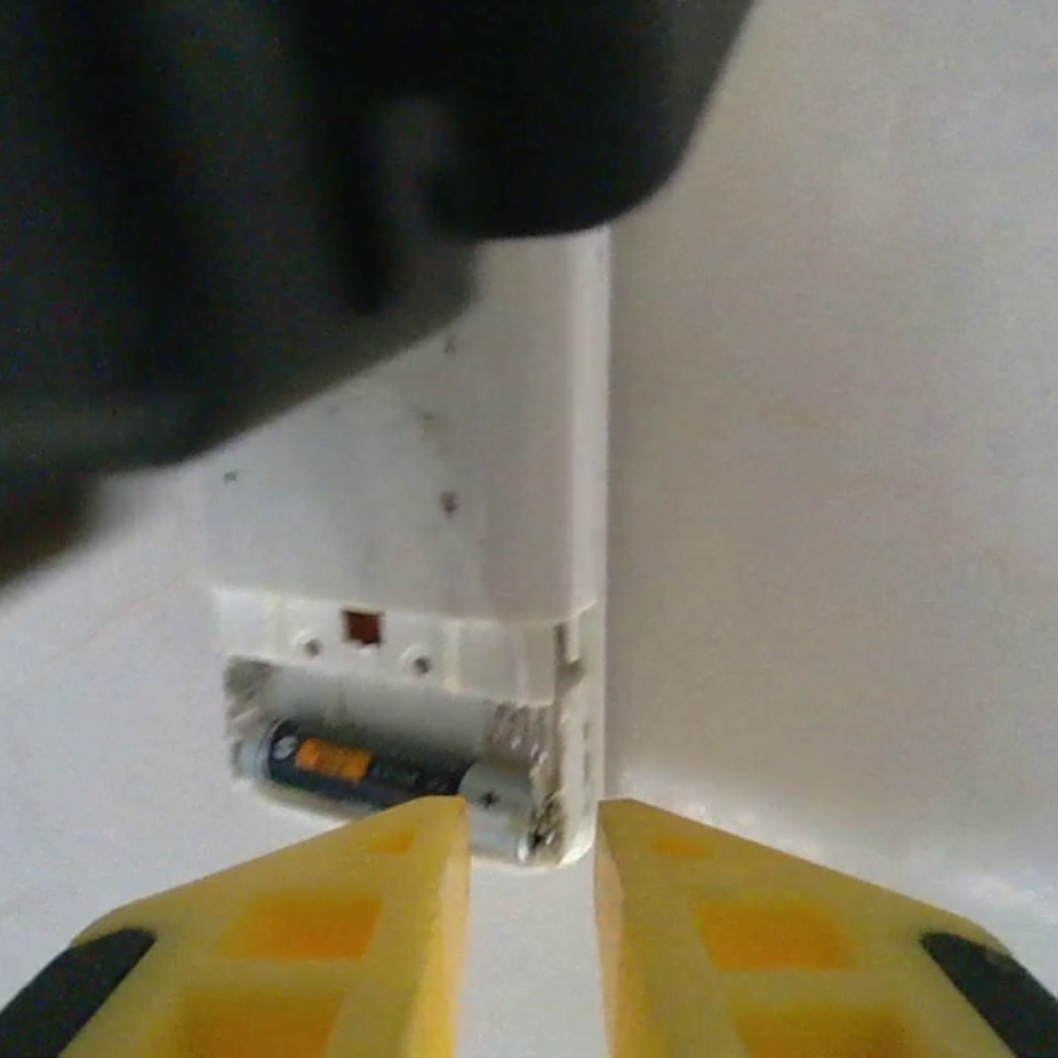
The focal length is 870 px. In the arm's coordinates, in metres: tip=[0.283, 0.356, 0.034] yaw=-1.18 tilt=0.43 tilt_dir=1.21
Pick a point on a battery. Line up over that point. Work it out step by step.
Battery: pixel (373, 774)
Going straight down, the gripper lands at: (565, 790)
Error right in the picture: about -0.027 m
Error up in the picture: about -0.004 m
Picture right, in the arm's axes = (cos(yaw), sin(yaw)) = (cos(-1.18), sin(-1.18)) = (0.381, -0.925)
Picture up, in the arm's axes = (-sin(yaw), cos(yaw)) = (0.925, 0.381)
Move = error right * picture right + error up * picture up = -0.027 * (0.381, -0.925) + (-0.004) * (0.925, 0.381) = (-0.014, 0.023) m
Target = tip + move = (0.283, 0.356) + (-0.014, 0.023) = (0.269, 0.379) m
Length of the move = sqrt((-0.014)^2 + 0.023^2) = 0.027 m
Lined up already (within 0.02 m)? 0.027 >= 0.02, so no
